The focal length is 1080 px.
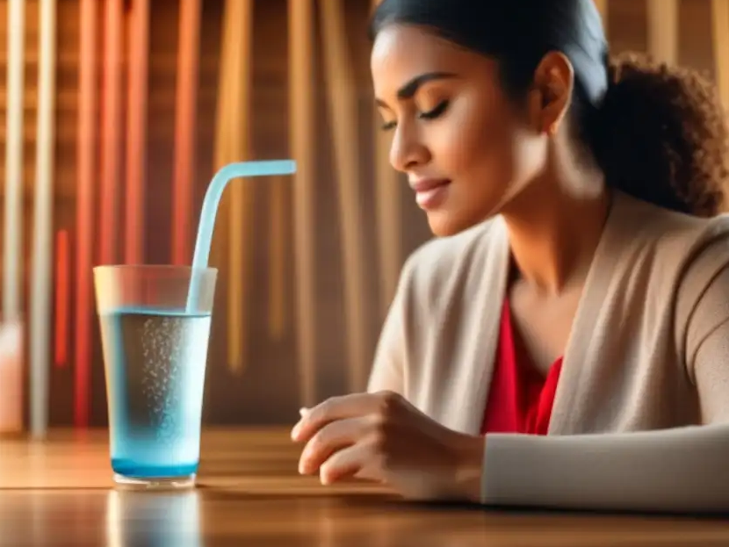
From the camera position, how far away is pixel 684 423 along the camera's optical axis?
1185 millimetres

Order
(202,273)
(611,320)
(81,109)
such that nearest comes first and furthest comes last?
(202,273), (611,320), (81,109)

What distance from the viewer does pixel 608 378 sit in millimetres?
1200

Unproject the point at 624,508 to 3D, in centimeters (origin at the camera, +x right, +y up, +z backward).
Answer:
(20, -19, -85)

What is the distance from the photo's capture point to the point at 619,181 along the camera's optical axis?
1.38 metres

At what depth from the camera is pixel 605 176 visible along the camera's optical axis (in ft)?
4.52

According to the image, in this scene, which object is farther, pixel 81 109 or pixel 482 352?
pixel 81 109

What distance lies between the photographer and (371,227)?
2.04m

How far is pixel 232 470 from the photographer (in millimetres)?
1130

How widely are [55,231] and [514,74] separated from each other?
3.44 feet

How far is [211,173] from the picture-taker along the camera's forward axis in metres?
2.00

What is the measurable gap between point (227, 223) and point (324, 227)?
0.59 ft

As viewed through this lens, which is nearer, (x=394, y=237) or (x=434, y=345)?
(x=434, y=345)

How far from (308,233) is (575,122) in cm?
77

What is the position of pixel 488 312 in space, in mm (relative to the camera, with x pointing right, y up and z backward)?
(157, -49, -1366)

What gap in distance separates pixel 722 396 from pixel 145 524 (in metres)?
0.57

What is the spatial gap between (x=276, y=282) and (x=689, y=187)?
867 mm

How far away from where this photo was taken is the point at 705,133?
140 cm

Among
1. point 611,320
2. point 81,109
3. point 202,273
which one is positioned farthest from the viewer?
point 81,109

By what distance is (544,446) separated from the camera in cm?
88

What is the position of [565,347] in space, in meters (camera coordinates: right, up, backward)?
(0.24, -0.09, -1.30)

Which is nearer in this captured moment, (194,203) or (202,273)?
(202,273)

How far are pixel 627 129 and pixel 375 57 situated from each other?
1.13 feet
